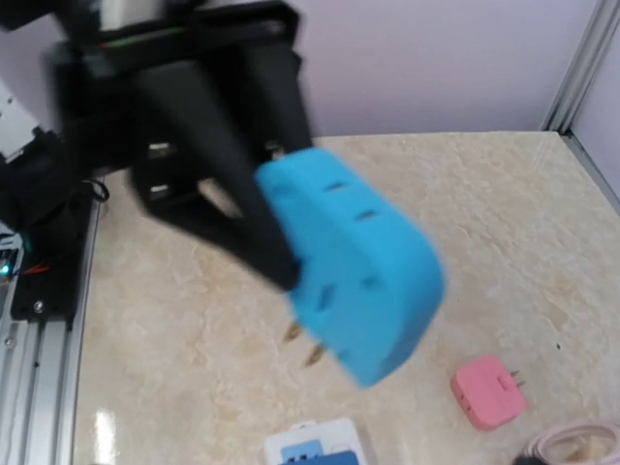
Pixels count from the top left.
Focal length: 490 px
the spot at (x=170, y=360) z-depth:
0.458 meters
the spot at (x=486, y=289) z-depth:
0.540 meters
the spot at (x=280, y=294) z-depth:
0.518 meters
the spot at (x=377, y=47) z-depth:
0.659 meters
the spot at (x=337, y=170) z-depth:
0.137 meters
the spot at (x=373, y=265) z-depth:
0.118 meters
